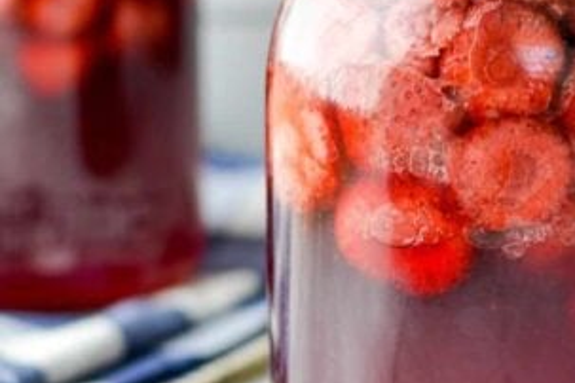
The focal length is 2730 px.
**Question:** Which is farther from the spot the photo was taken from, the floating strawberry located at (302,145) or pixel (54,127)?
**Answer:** pixel (54,127)

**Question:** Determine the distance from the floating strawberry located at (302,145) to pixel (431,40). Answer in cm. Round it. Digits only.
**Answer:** 3

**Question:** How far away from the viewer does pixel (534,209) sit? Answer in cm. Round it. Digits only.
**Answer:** 47

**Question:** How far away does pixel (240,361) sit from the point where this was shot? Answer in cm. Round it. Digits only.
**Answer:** 62

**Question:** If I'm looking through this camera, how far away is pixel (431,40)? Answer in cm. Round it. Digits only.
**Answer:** 48

